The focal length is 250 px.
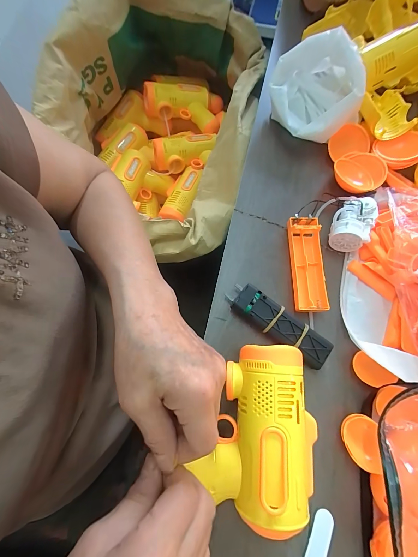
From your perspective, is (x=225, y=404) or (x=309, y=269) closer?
(x=225, y=404)

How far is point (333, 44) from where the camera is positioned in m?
0.316

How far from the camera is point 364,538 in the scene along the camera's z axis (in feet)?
0.752

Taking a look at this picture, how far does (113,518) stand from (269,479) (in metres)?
0.110

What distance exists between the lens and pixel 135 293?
0.188m

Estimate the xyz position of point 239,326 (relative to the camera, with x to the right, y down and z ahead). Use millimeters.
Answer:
(34, 54, 285)

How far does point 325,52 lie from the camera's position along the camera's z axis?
1.074 feet

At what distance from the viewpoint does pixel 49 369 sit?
180 mm

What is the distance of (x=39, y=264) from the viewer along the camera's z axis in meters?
0.184

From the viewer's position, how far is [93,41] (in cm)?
41.2

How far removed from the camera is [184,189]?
19.22 inches

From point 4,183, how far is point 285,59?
1.203 feet

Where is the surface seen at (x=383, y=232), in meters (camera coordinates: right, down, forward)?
(0.205, -0.055, 0.297)

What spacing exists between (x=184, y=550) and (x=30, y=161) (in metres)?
0.273

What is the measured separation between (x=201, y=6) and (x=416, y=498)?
0.721m

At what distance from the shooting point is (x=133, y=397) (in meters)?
0.152

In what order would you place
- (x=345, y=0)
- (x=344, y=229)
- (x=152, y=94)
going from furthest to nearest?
(x=152, y=94), (x=345, y=0), (x=344, y=229)

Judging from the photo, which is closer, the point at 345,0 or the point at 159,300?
the point at 159,300

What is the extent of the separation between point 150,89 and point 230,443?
0.619m

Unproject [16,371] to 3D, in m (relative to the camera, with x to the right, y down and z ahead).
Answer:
(-0.124, 0.060, 0.163)

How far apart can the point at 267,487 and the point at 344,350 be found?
15.7 centimetres

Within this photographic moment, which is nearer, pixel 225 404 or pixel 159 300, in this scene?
pixel 159 300

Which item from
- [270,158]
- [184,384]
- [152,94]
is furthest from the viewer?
[152,94]
